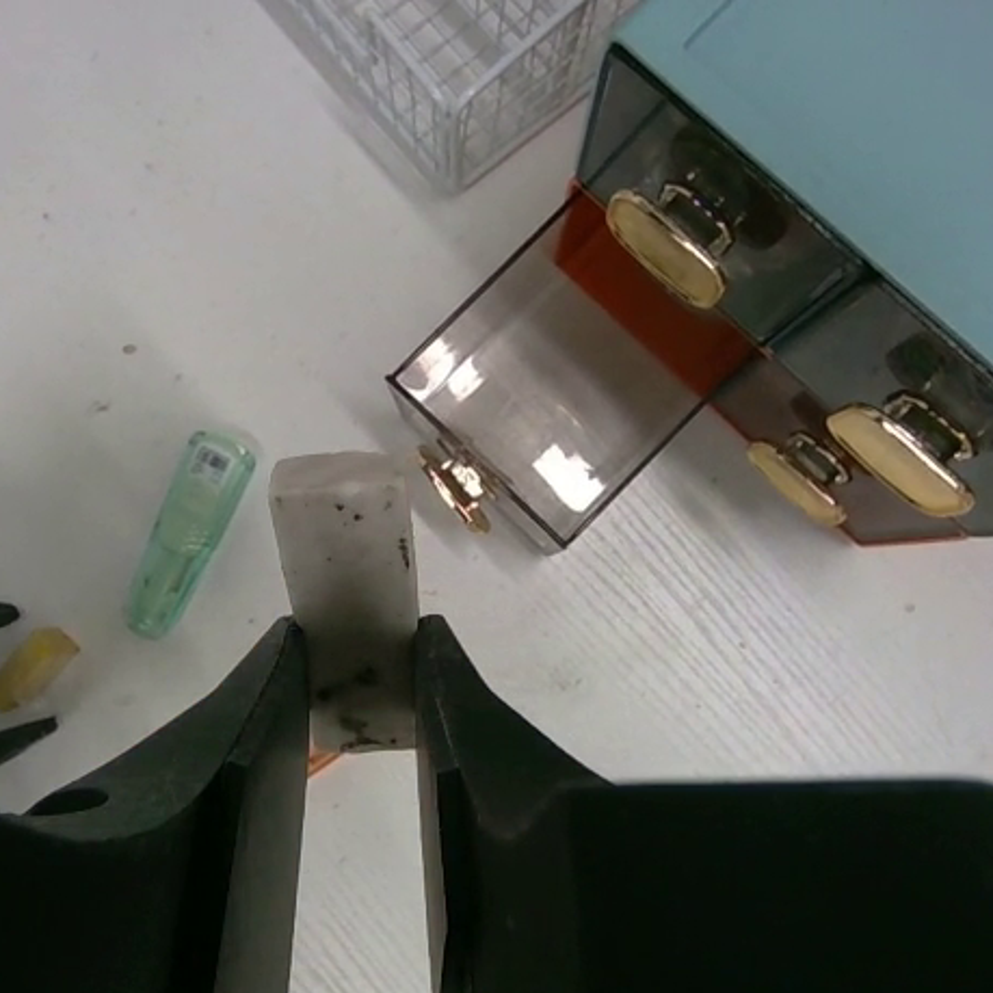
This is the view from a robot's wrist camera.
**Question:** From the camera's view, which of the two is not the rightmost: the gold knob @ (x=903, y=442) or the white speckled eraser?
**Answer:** the white speckled eraser

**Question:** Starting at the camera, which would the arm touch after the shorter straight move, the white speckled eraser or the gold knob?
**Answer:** the white speckled eraser

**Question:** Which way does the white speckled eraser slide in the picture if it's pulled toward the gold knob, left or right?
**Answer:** right

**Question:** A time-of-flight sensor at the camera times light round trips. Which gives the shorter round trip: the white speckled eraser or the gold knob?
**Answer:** the white speckled eraser

